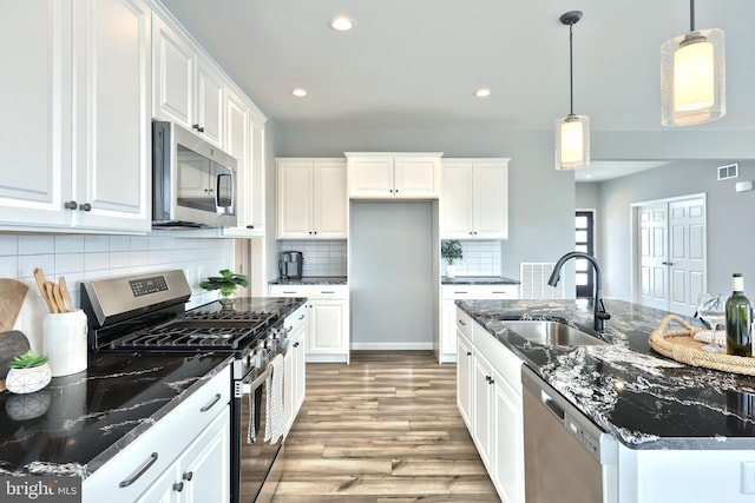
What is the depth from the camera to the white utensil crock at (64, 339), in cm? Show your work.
Opposite edges: (65, 312), (64, 376)
Real span across the view ≈ 21.9 cm
Span in the image = sqrt((65 - 64)^2 + (376 - 312)^2) = 64 px
Focal length ≈ 400 px
Depth = focal length * real span / span in the image = 400 * 21.9 / 64 = 136.9 cm
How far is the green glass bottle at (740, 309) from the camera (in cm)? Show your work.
Opposite edges: (738, 273), (738, 356)
Real span across the view ≈ 27.3 cm
Span in the image = 356 - 273 = 83 px
Depth = focal length * real span / span in the image = 400 * 27.3 / 83 = 131.6 cm
